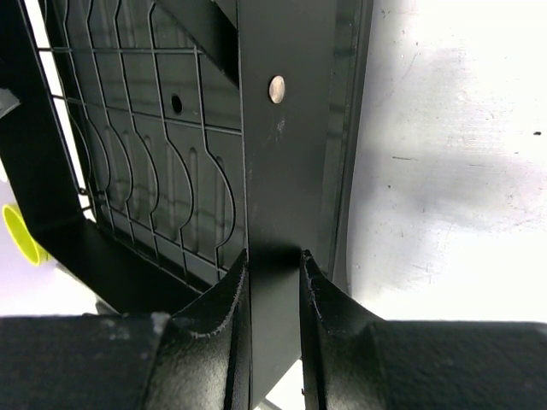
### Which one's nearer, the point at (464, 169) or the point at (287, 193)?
The point at (287, 193).

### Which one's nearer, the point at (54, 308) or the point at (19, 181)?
The point at (19, 181).

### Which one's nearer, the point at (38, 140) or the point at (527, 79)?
The point at (527, 79).

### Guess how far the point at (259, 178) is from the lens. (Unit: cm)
About 11.4 centimetres.

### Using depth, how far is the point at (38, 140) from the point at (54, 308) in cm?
About 61.1 centimetres.

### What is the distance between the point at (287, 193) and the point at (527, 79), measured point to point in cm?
About 10.2 centimetres.

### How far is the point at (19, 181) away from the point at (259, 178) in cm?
About 29.4 centimetres.

